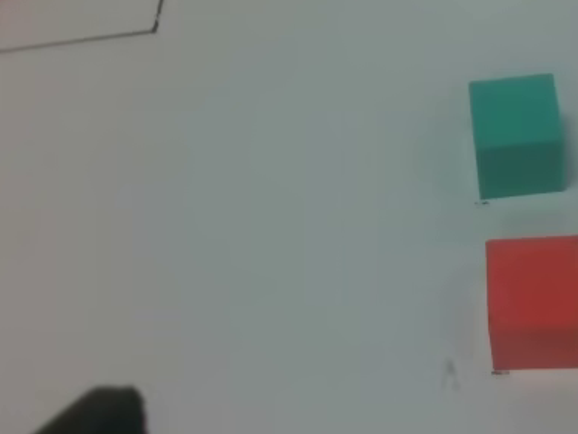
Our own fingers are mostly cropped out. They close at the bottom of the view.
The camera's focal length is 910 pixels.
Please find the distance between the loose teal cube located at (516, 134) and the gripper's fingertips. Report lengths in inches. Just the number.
11.1
